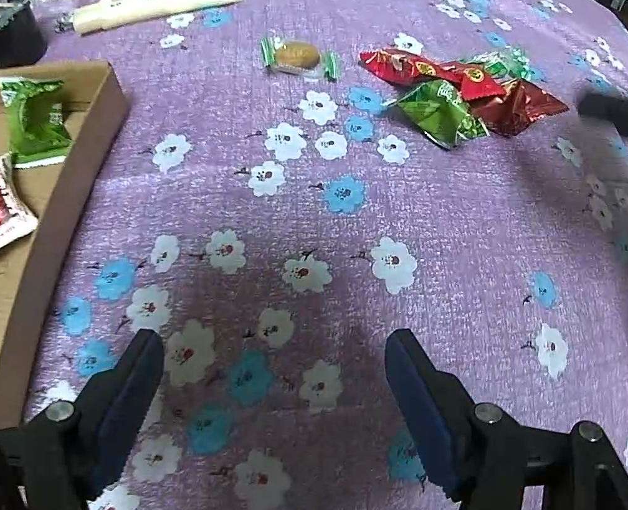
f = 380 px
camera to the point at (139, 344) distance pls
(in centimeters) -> 9.7 centimeters
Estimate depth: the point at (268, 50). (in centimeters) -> 21.7 centimeters
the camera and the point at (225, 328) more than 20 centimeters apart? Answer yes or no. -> no
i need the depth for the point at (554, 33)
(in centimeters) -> 29.0 centimeters
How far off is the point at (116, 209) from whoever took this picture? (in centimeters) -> 17.6 centimeters
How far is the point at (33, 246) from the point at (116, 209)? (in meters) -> 0.057 meters
